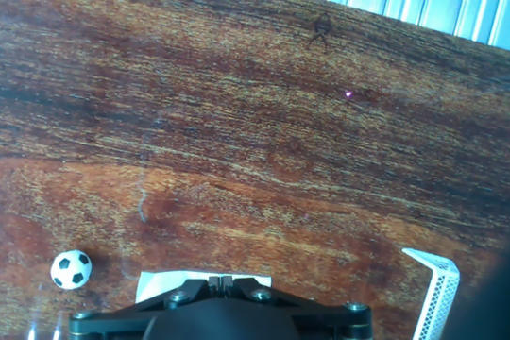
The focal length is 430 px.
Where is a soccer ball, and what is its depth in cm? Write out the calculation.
Position in the image: (71, 267)
Endpoints: (53, 263), (89, 275)
Span in pixels = √((89 − 53)² + (275 − 263)²) = 38 px
True span ≈ 3.3 cm
Distance = focal length × true span ÷ span in pixels = 430 × 3.3 ÷ 38 = 37.3 cm
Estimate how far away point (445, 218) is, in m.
0.456
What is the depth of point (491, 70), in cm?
44.3
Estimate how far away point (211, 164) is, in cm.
42.3
